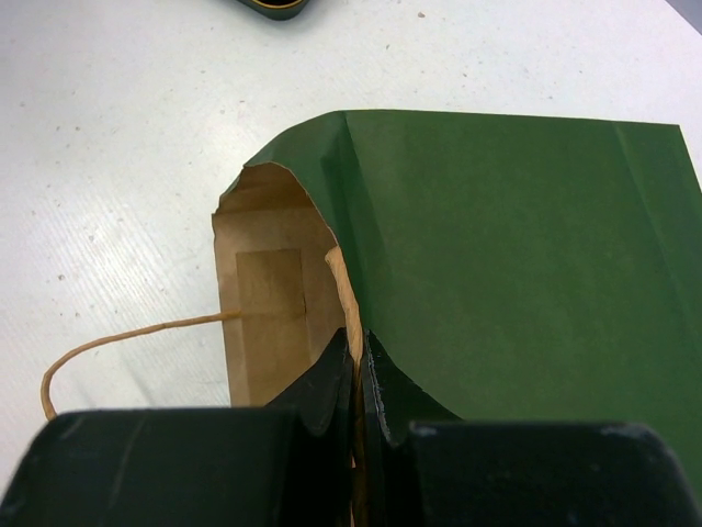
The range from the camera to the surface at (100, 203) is 336 millimeters.
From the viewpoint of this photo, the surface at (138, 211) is 336 millimeters away.
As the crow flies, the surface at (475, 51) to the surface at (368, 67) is 100 millimeters.
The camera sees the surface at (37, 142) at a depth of 343 millimeters.
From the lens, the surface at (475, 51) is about 387 millimeters away.
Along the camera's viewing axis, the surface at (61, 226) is 330 millimeters out.
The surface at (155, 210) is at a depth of 337 millimeters.
